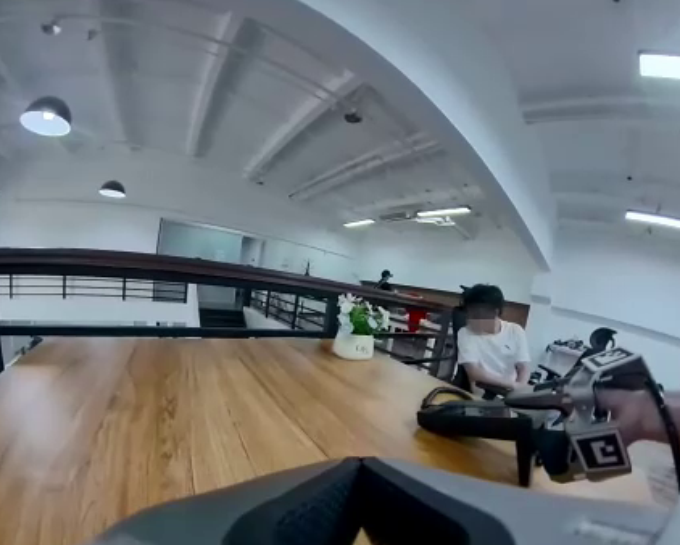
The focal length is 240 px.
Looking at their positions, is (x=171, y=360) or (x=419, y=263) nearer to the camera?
(x=171, y=360)

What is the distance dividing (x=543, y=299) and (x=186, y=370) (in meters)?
4.994

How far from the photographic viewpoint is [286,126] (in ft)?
13.212

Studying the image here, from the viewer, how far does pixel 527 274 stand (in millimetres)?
3853

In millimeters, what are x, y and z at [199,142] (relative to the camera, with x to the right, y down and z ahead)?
(-2862, -2790, 4626)

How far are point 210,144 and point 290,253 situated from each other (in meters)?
2.980

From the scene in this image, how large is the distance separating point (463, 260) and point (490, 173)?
3341 mm

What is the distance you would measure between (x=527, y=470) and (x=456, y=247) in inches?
208.52

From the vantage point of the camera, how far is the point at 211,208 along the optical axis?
549.0 centimetres

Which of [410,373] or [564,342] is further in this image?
[564,342]

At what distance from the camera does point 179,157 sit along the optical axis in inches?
196.45

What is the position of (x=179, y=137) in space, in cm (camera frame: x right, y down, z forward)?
(-316.1, -283.8, 436.0)

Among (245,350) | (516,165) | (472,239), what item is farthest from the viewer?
(472,239)

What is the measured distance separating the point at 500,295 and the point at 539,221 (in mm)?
2375

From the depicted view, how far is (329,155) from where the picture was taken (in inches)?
181.93

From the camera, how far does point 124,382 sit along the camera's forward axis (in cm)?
30.7

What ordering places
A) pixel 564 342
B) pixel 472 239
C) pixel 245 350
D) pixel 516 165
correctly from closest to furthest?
pixel 245 350
pixel 516 165
pixel 564 342
pixel 472 239

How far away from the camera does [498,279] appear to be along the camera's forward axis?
4198 mm

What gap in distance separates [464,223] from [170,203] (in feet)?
20.799

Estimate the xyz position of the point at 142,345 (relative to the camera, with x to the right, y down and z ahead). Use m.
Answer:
(-0.485, 0.153, 0.487)

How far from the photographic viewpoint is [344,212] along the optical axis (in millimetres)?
6460

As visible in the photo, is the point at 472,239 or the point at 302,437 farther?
the point at 472,239

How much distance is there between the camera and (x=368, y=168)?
443.3 cm
